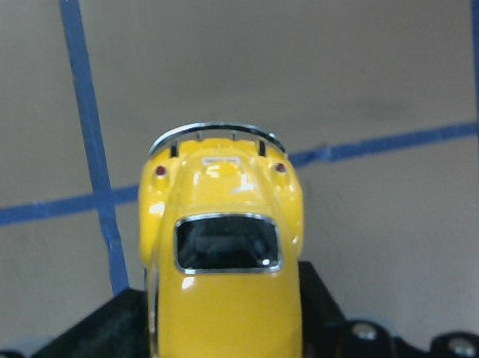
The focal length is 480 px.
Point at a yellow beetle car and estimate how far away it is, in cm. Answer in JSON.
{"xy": [222, 204], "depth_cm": 13.2}
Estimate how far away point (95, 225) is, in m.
0.268
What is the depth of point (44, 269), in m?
0.267
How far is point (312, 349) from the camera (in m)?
0.110
